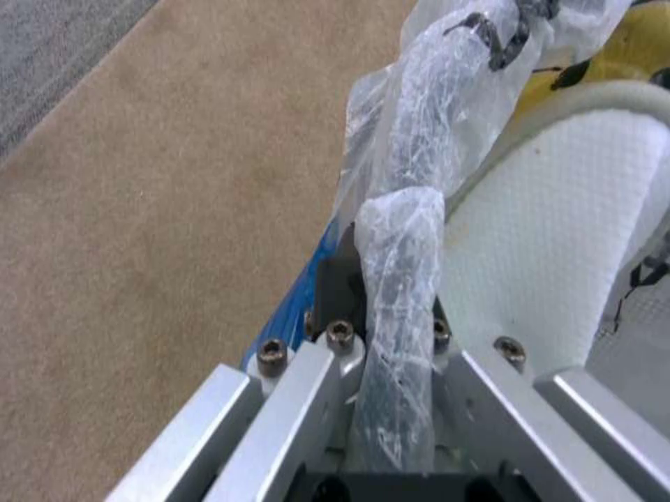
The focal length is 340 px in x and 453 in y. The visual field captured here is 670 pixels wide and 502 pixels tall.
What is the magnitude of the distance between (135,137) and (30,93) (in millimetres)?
147

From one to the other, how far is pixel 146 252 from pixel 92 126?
6.50 inches

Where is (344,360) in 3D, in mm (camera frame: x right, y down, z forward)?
(2, 23, 97)

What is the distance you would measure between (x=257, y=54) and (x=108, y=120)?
0.771 feet

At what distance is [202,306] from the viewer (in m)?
0.406

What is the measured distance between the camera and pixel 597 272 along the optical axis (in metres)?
0.136

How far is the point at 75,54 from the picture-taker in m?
0.492

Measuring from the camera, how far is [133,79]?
49.2 cm

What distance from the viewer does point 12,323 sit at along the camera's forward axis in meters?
0.357

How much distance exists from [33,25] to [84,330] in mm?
376

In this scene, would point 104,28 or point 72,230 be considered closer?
point 72,230

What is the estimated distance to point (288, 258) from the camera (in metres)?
0.451

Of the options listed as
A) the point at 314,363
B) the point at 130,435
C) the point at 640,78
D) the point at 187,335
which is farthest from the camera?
the point at 187,335

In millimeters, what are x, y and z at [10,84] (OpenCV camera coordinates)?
(-441, -171, 454)

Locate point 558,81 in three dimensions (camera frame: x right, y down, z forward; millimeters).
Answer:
(89, -52, 136)

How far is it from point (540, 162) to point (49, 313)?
467mm

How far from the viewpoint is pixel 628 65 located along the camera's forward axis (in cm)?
13.0

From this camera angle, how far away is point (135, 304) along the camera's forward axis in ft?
1.280

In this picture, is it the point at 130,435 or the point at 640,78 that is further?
the point at 130,435

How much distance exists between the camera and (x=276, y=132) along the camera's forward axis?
51.6 centimetres

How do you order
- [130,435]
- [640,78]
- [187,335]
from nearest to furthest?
[640,78], [130,435], [187,335]

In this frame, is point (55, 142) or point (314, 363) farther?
point (55, 142)

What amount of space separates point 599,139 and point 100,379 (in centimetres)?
44.1
